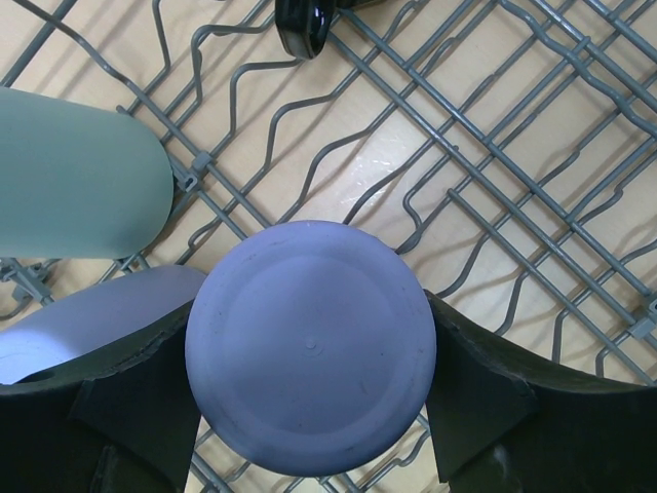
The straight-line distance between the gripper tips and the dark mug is 12.0 centimeters.
